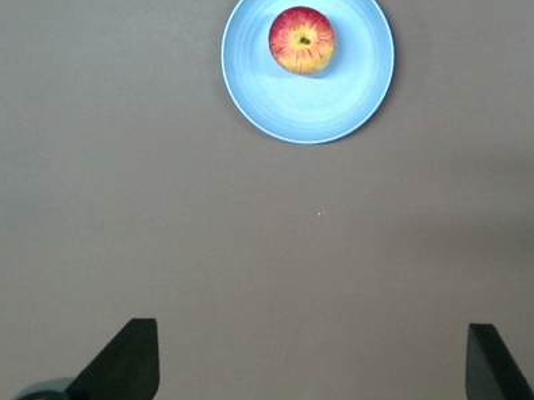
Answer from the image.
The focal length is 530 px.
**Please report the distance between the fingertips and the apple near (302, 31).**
0.440 metres

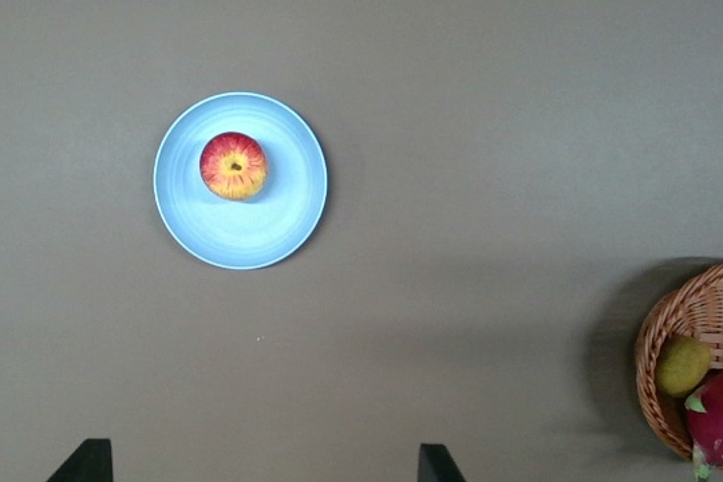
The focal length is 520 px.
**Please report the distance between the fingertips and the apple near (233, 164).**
0.429 metres

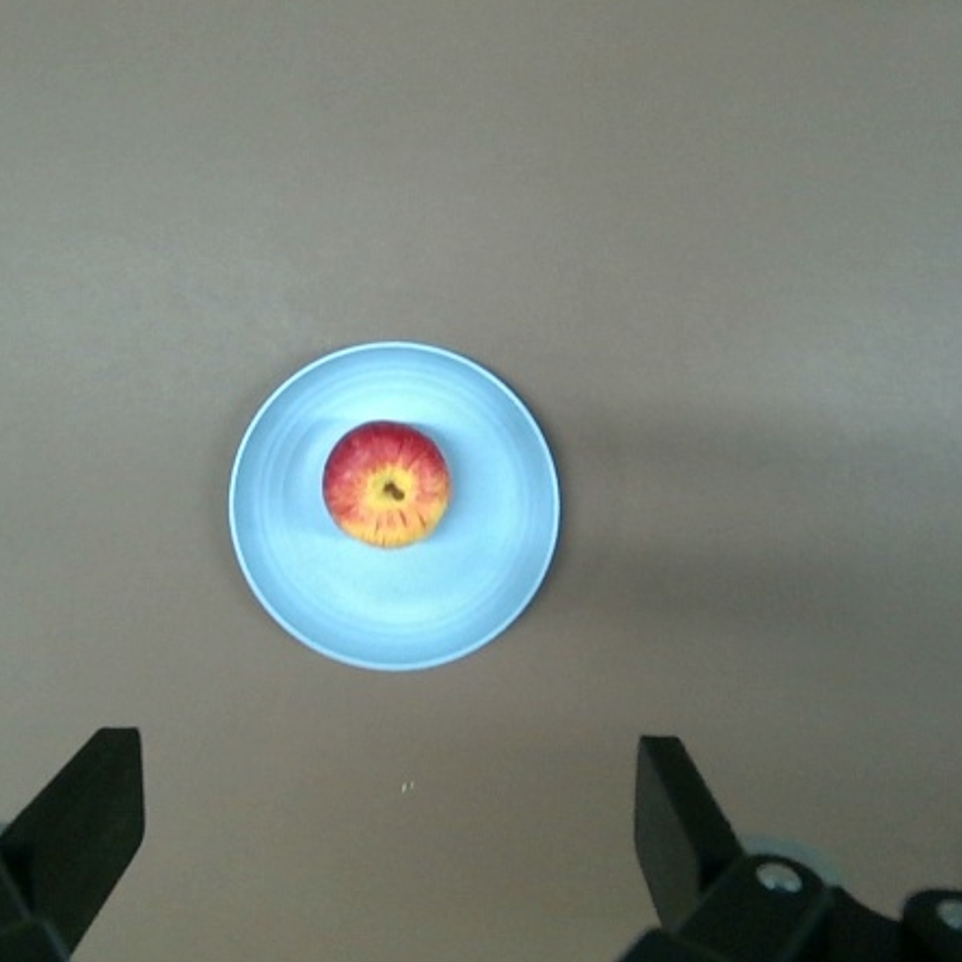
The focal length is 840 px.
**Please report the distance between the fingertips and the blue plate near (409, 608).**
0.368 metres

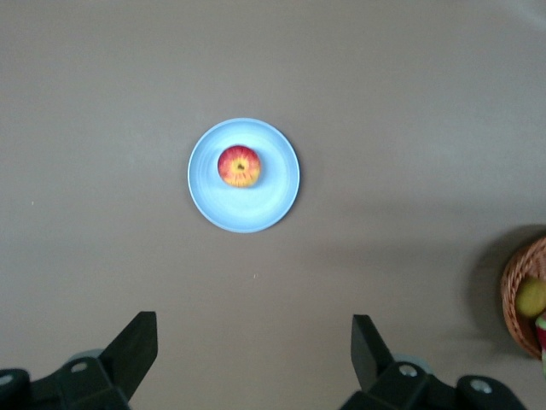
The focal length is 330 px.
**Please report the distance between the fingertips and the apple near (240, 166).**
0.404 metres

